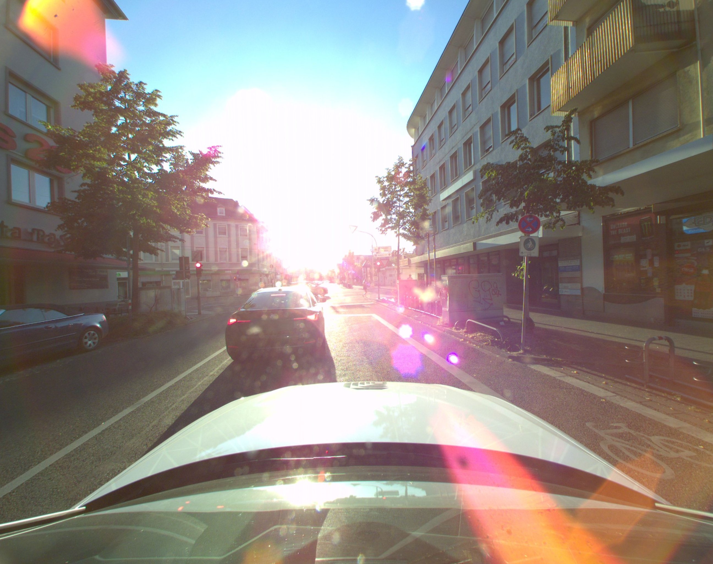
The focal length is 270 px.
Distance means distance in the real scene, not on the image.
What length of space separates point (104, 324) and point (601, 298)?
50.0 ft

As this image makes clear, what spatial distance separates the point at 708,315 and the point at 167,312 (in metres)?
16.5

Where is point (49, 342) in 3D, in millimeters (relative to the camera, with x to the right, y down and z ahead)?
(-6981, 1372, 5970)

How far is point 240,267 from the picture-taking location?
4018cm

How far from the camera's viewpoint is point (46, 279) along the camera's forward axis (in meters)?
10.5

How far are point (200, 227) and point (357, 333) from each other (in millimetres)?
7534

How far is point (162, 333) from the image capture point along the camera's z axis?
9635 mm

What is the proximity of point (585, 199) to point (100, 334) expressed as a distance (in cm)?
1208

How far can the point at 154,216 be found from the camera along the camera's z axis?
9463 mm

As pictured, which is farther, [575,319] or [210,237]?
[210,237]

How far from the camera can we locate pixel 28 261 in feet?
26.6

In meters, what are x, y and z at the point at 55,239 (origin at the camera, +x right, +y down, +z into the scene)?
(-12.27, -1.61, 10.68)

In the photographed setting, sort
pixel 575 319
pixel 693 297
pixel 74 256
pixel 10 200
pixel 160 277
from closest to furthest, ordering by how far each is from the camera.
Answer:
pixel 693 297
pixel 575 319
pixel 10 200
pixel 74 256
pixel 160 277

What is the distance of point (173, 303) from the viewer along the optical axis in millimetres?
12223

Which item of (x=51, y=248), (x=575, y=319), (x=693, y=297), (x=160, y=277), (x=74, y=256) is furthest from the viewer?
(x=160, y=277)

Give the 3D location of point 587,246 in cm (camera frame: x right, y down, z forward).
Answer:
(777, -115, 919)

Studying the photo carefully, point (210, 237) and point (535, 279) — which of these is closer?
point (535, 279)

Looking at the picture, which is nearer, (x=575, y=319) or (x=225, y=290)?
(x=575, y=319)

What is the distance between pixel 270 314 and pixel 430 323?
240 inches

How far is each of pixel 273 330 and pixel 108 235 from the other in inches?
386

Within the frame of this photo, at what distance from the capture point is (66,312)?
22.0 feet

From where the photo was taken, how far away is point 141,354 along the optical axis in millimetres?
6444

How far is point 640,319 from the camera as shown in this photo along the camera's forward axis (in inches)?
304
